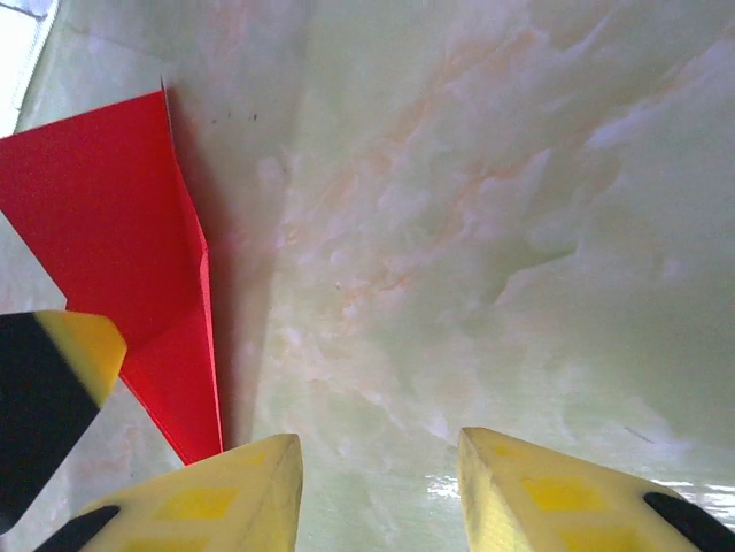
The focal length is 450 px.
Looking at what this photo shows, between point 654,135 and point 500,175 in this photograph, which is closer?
point 654,135

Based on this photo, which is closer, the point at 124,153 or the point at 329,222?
the point at 329,222

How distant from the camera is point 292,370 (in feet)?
0.608

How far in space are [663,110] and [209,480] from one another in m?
0.125

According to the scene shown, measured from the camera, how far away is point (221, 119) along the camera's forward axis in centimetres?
19.7

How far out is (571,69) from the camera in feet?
0.380

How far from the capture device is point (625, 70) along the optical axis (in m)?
0.109

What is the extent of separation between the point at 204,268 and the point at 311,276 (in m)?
0.062

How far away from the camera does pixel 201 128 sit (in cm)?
20.5

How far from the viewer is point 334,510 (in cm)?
17.9

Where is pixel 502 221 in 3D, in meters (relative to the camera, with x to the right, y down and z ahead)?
(0.038, -0.016, 0.130)

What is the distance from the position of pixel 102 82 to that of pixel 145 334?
0.488ft

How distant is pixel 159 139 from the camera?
217mm

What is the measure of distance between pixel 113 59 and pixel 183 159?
87 millimetres

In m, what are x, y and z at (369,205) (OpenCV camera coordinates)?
(-0.001, -0.025, 0.156)

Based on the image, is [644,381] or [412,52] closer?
[644,381]

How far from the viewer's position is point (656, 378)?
0.111 m
